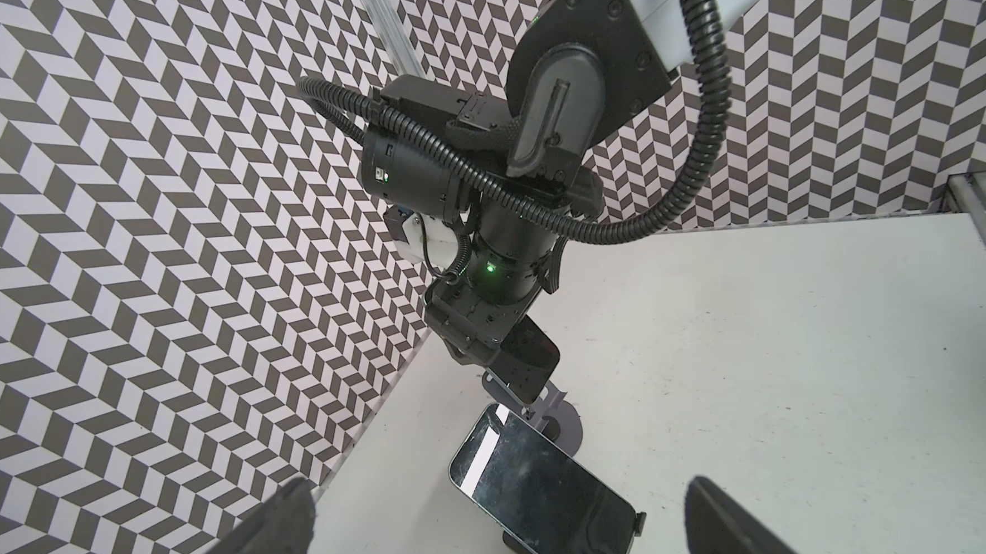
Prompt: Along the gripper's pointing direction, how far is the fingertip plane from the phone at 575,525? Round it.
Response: About 5 inches.

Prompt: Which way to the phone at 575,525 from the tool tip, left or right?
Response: Right, as far as I can tell.

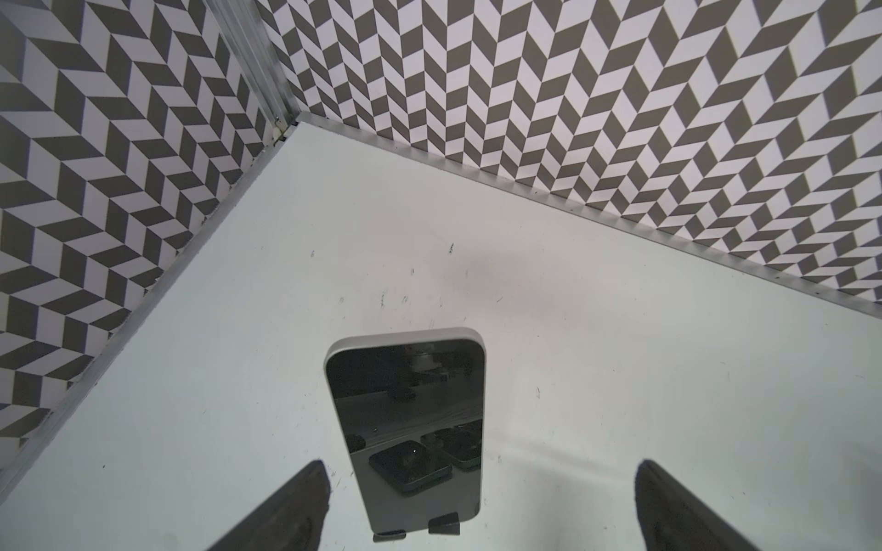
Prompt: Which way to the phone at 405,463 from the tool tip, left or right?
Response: Left, as far as I can tell.

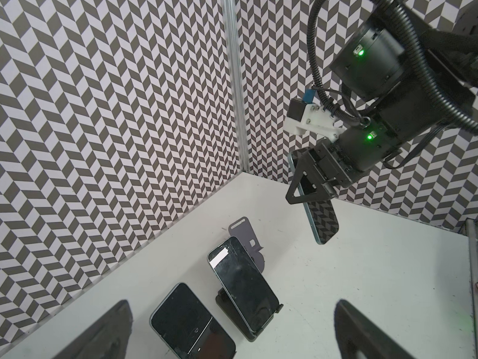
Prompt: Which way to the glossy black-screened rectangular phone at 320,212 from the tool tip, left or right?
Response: Right, as far as I can tell.

